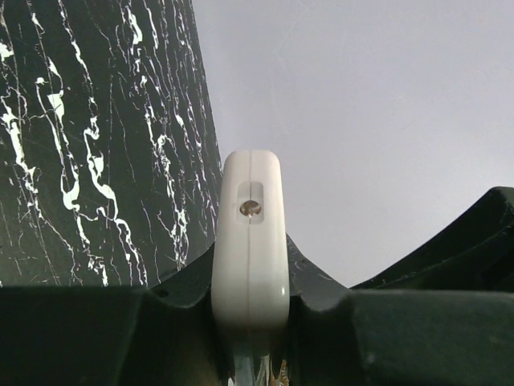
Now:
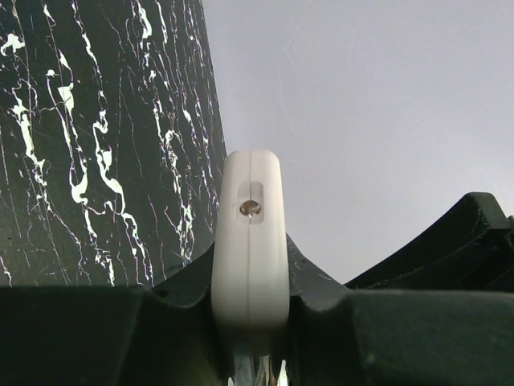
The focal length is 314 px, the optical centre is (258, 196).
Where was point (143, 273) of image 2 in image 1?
[137, 278]
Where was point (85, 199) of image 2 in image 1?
[77, 206]
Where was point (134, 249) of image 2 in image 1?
[128, 255]
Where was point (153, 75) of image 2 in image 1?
[145, 81]
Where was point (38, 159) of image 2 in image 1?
[29, 167]
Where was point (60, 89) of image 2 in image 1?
[50, 97]
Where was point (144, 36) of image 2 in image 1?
[134, 42]
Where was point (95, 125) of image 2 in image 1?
[86, 132]
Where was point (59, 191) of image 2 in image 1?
[51, 198]
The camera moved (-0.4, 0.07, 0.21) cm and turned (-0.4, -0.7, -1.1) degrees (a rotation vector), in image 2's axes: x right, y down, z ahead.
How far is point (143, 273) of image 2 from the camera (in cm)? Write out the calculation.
Match in image 1: (137, 278)
Lens distortion: small
Corrected for the turn = (137, 278) rotated by (0.4, 0.7, 1.1) degrees = (140, 273)
Disparity in x = 140 − 143 = -3 px, too small to triangulate
Estimated depth ≈ 33.4 cm
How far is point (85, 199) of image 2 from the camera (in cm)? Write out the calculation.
Match in image 1: (77, 206)
Lens distortion: small
Corrected for the turn = (77, 206) rotated by (0.4, 0.7, 1.1) degrees = (82, 200)
Disparity in x = 82 − 85 = -3 px, too small to triangulate
Estimated depth ≈ 26.0 cm
